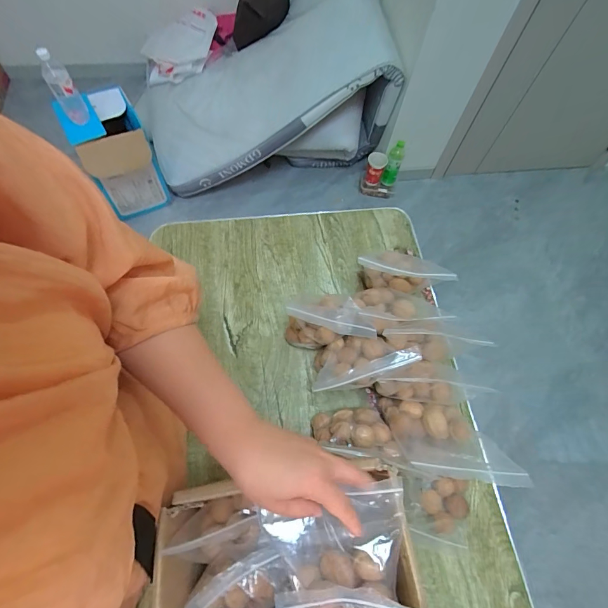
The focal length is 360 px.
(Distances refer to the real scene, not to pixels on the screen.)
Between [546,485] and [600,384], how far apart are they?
1.395 ft

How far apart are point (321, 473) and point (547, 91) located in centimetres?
163.8

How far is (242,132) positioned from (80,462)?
1375 mm

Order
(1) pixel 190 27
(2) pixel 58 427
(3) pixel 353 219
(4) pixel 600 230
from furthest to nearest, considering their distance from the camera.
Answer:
(4) pixel 600 230 > (1) pixel 190 27 > (3) pixel 353 219 > (2) pixel 58 427

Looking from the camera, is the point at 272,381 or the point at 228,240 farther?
the point at 228,240

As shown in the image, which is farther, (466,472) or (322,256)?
(322,256)

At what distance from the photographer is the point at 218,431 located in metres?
0.318

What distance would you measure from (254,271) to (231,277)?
4.4 cm

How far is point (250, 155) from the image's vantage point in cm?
132.7

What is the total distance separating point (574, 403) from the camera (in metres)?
1.261

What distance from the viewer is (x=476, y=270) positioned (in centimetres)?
139.1

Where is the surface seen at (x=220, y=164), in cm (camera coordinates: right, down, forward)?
(-32.5, -54.5, 139.9)

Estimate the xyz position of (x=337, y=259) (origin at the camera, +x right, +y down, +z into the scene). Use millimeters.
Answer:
(67, -87, 705)

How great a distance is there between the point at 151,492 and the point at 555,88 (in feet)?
5.705

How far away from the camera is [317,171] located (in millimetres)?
1567

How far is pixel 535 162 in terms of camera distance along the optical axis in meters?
1.558

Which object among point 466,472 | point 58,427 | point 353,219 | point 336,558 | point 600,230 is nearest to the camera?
point 58,427

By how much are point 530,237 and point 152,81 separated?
1.653 meters

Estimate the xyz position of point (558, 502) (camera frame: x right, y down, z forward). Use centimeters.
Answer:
(79.4, 62.0, 112.2)

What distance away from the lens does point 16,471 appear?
17.6 centimetres

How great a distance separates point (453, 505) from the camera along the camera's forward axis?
1.713ft

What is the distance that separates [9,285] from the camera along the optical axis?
0.604 ft

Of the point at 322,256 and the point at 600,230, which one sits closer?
the point at 322,256
